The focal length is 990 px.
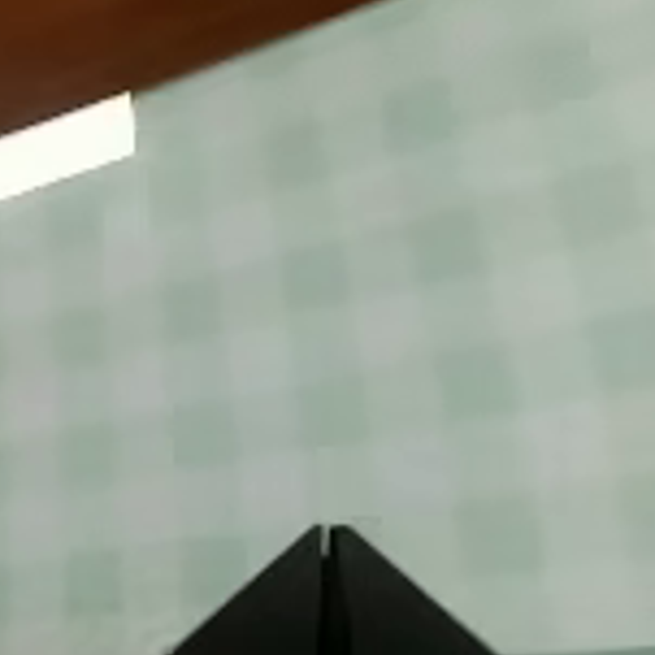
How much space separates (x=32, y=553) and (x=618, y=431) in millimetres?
326

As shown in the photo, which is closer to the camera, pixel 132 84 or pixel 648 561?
pixel 648 561

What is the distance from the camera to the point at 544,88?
500 millimetres

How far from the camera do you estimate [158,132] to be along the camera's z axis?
1.939 feet

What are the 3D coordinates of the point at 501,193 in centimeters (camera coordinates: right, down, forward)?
(8.7, -6.7, 49.9)

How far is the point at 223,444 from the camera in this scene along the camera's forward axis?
1.731 feet

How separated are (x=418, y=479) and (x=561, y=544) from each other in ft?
0.244

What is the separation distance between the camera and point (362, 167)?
53.4 cm

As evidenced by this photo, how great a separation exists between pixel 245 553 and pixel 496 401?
0.152 meters

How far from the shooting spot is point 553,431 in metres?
0.466

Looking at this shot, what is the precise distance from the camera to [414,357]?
49.8 centimetres

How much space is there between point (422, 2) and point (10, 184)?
0.278 metres

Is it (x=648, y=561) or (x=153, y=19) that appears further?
(x=153, y=19)

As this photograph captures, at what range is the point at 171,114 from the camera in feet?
1.938

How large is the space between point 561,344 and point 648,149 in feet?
0.331

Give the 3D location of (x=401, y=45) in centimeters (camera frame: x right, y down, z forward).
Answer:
(3.9, -15.0, 53.6)

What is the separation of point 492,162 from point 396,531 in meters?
0.191

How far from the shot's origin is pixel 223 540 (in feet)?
1.692

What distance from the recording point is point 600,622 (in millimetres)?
441

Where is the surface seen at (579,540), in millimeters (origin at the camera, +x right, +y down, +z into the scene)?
(115, 97, 452)
